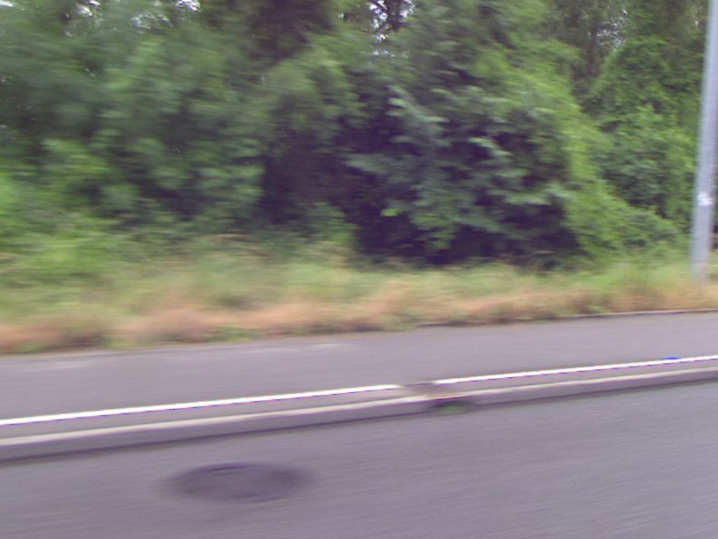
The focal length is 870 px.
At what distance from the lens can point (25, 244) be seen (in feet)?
37.2

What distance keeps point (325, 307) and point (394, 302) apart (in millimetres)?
993

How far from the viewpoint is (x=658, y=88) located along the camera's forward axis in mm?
22587

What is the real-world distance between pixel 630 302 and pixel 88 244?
781cm

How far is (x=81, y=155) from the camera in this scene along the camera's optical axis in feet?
40.8

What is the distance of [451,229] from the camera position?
14204 millimetres

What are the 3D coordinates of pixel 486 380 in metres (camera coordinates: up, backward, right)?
(-0.95, -7.73, 1.15)

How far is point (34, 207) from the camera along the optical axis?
40.1ft

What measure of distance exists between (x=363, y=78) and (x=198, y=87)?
3.25 metres

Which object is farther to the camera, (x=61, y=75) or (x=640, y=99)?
(x=640, y=99)

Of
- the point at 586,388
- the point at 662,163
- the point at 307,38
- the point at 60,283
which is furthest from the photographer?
the point at 662,163

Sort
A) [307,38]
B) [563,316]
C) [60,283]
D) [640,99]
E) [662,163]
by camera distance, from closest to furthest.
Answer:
[60,283]
[563,316]
[307,38]
[662,163]
[640,99]

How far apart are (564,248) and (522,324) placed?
736cm

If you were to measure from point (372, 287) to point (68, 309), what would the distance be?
367cm

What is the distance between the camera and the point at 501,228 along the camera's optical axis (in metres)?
14.1

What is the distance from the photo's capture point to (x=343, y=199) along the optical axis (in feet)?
51.2

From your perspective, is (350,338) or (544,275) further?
(544,275)

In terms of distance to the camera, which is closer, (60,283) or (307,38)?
(60,283)

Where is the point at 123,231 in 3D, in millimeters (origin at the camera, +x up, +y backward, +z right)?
(546, -13045, -3512)

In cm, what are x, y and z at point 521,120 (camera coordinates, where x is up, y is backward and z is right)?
(230, -1373, 262)

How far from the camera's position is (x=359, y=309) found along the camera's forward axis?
1026 cm

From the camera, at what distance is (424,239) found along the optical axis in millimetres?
16626

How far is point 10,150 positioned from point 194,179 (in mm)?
3206
